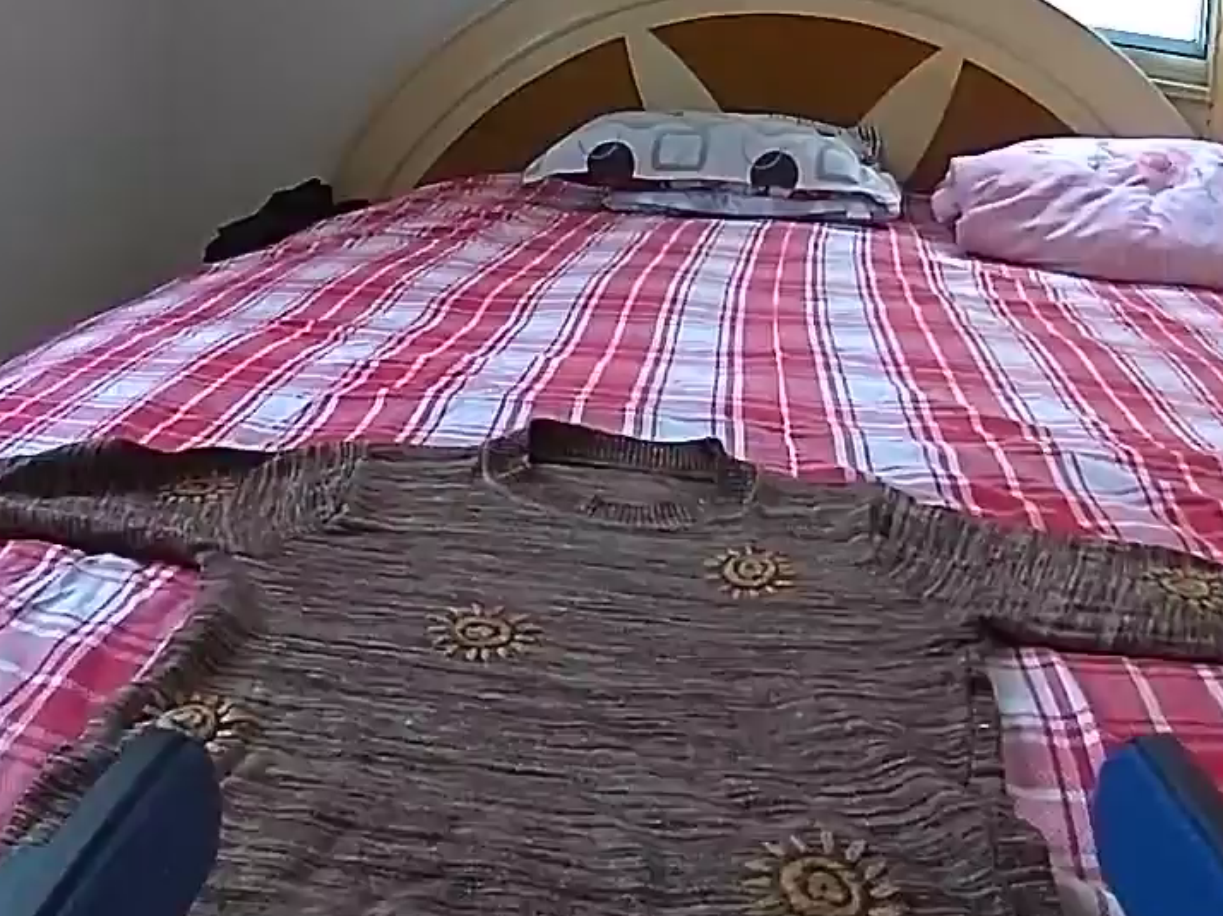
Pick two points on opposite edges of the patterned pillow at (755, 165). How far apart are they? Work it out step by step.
Physical span ≈ 58.7 cm
Endpoints: (541, 156), (884, 171)
Span in pixels = √((884 − 541)² + (171 − 156)²) = 343 px
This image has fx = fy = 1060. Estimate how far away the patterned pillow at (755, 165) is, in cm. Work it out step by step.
Distance from the camera = focal length × physical span / span in pixels = 1060 × 58.7 / 343 = 181.4 cm
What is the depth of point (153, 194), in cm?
221.4
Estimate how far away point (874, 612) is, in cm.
54.8
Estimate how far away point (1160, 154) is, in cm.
164.1
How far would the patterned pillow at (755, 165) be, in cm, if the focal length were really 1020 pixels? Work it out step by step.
Distance from the camera = focal length × physical span / span in pixels = 1020 × 58.7 / 343 = 174.6 cm
